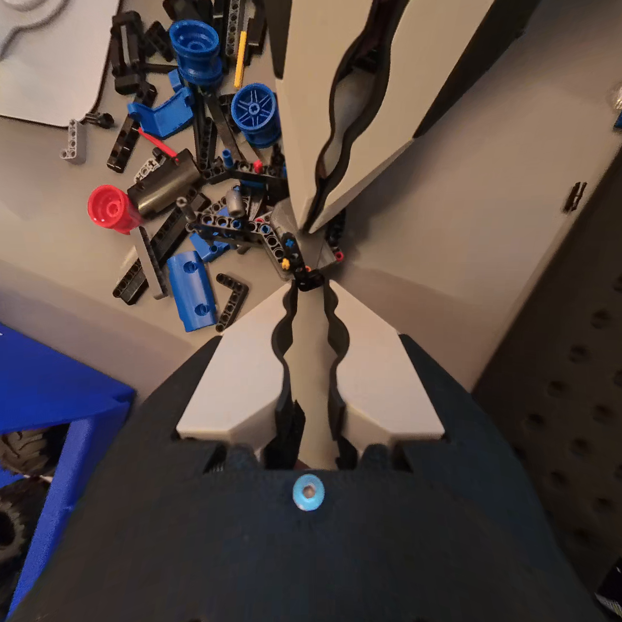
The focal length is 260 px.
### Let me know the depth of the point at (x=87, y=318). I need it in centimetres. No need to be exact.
21 cm

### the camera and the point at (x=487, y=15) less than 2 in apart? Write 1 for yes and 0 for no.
0

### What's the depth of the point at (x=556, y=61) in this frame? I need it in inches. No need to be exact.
6 in

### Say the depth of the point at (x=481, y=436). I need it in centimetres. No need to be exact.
6 cm

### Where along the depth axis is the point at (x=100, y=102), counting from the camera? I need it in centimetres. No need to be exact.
21 cm

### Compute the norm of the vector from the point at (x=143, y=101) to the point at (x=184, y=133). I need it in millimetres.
38 mm

